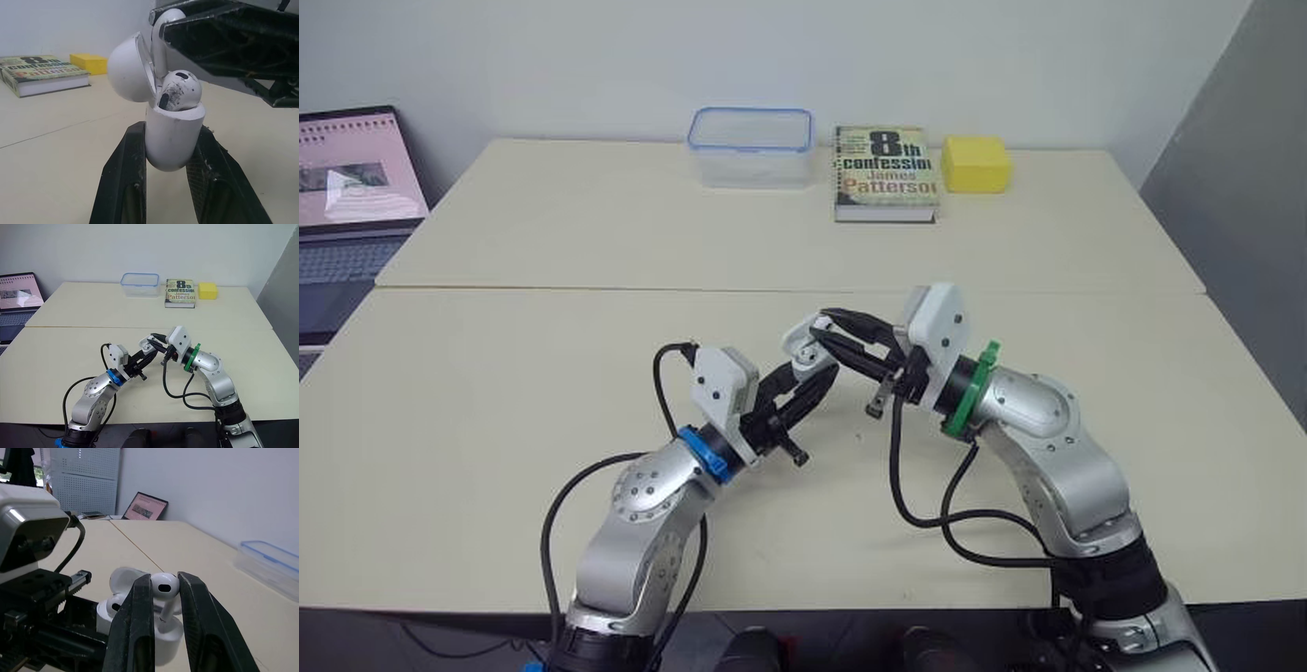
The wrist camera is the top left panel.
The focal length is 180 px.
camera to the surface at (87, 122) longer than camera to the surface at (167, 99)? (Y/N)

Y

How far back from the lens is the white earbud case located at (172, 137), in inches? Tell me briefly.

It's 2.5 in away.

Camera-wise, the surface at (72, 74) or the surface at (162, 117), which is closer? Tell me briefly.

The surface at (162, 117).

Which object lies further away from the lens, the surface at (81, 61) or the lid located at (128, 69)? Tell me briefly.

Probably the surface at (81, 61).

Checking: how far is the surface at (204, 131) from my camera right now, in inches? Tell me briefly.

Roughly 3.0 in.

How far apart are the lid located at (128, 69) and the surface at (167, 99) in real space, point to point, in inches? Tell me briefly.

I get 0.6 in.

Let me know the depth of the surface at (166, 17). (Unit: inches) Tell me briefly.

It's 2.8 in away.

